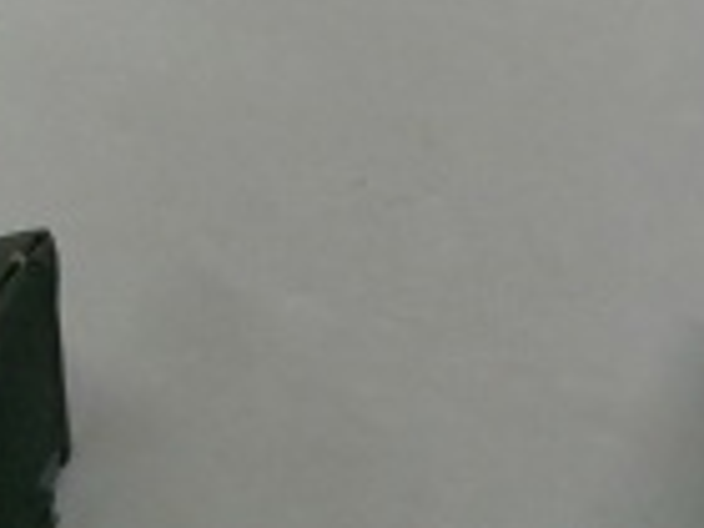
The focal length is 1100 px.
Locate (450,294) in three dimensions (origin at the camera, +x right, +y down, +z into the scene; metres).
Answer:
(0.010, 0.003, 0.116)

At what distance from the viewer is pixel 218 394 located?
9.5 cm

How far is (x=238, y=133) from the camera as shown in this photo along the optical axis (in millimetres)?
120

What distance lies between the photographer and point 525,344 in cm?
11.4

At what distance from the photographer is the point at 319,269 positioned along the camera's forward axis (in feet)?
0.349

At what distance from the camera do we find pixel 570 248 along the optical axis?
0.120m

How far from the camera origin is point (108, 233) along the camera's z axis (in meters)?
0.108

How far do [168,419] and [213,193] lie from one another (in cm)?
2.7

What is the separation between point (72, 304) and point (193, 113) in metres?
0.035

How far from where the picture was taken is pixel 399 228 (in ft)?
0.359

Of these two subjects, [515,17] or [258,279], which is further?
[515,17]

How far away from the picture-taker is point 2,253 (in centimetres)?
8.8

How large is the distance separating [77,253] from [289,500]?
0.104ft

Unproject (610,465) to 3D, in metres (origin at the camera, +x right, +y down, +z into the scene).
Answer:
(0.026, 0.020, 0.110)

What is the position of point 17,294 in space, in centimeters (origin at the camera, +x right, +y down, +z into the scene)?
(-2.6, 0.2, 8.4)

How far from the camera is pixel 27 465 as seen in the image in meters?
0.084

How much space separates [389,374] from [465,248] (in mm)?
17

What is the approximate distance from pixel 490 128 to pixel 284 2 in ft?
0.101

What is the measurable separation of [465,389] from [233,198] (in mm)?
30

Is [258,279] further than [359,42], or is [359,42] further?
[359,42]
